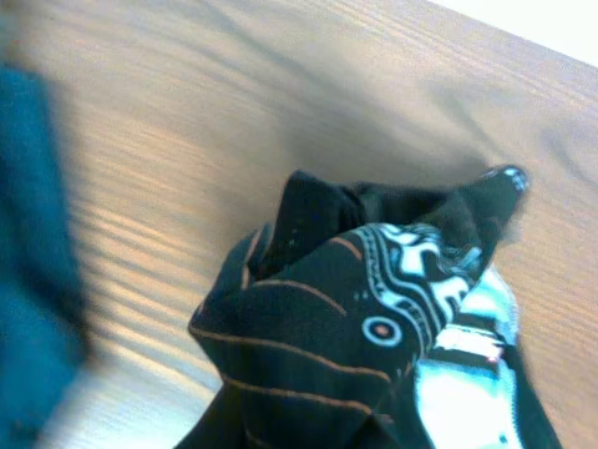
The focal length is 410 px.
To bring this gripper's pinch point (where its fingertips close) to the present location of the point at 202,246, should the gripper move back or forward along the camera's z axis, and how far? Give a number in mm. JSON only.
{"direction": "forward", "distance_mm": 155}

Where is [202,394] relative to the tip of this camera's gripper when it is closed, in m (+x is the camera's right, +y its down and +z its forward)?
(-0.050, 0.060, 0.127)

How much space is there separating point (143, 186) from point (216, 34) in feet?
0.44

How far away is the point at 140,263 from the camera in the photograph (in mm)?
240

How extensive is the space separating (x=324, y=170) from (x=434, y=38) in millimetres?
162

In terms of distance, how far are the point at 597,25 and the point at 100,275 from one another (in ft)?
1.39

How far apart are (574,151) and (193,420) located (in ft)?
1.10

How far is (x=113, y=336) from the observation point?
225 millimetres

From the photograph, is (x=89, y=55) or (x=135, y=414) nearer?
(x=135, y=414)

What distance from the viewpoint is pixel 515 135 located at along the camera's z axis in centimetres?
31.7

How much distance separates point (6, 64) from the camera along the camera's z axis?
271 mm

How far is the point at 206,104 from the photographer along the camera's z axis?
0.933 feet

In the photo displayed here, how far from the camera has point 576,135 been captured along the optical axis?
0.33 metres

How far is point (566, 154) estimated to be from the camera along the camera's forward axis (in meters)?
0.32

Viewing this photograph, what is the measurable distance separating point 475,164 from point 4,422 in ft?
1.08

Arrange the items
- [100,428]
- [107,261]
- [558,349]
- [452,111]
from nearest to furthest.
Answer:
[100,428] → [107,261] → [558,349] → [452,111]

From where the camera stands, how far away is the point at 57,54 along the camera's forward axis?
280 mm

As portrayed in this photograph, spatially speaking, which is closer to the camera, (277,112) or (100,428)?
(100,428)

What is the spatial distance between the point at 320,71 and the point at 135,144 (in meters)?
0.15

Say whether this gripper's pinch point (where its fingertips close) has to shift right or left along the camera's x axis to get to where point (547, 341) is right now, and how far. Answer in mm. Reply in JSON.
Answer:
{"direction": "right", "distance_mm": 165}

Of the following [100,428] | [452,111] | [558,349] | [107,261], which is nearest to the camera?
[100,428]

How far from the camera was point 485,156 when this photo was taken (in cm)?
30.6

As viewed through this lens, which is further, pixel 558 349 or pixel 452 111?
pixel 452 111

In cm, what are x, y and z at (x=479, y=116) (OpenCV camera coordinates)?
(14.0, -8.4, 31.8)

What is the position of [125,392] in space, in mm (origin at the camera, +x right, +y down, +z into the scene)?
(-95, 91, 216)

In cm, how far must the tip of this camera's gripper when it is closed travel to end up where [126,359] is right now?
16.2

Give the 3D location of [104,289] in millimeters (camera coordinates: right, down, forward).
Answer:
(-114, 38, 232)
